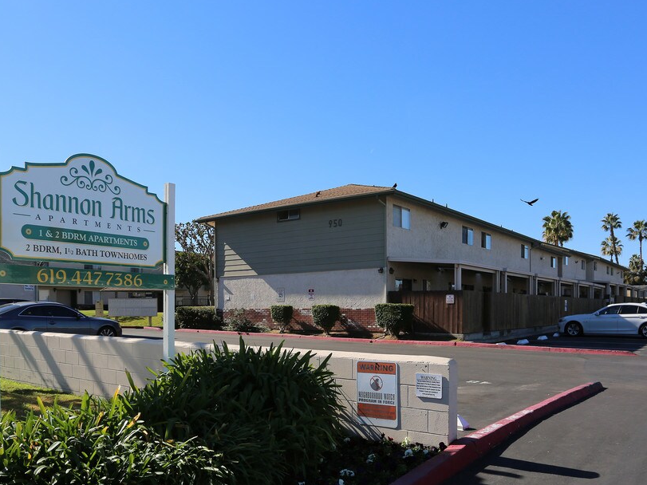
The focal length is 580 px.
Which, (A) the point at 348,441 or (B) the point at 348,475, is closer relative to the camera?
(B) the point at 348,475

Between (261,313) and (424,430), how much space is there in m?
23.4

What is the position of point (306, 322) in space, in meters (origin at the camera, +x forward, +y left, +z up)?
(27.27, 0.81, -3.80)

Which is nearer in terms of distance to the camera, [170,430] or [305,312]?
[170,430]

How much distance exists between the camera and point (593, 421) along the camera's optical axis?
7811 millimetres

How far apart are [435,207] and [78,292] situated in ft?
110

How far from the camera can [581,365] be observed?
48.1ft

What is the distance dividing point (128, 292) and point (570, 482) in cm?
5045

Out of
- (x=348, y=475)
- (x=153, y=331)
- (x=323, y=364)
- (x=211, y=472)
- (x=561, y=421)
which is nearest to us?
(x=211, y=472)

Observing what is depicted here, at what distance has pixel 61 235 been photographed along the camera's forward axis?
6173mm

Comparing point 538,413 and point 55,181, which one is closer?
point 55,181

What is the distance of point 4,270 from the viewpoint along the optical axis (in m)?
5.59

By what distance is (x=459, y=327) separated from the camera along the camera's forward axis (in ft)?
74.8

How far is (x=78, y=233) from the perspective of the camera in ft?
20.9

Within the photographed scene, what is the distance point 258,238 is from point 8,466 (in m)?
26.3

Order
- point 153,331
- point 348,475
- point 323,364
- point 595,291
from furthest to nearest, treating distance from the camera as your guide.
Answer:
point 595,291 > point 153,331 > point 323,364 > point 348,475

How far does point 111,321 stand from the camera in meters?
17.9

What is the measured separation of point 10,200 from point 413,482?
4723 mm

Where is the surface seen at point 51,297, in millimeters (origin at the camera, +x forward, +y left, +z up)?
(44105, 21384, -4363)

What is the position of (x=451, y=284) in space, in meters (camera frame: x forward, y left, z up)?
(30.27, -6.60, -2.17)

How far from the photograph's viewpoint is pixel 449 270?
97.4ft

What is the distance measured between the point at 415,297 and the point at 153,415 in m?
20.6

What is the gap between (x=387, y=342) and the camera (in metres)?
22.3
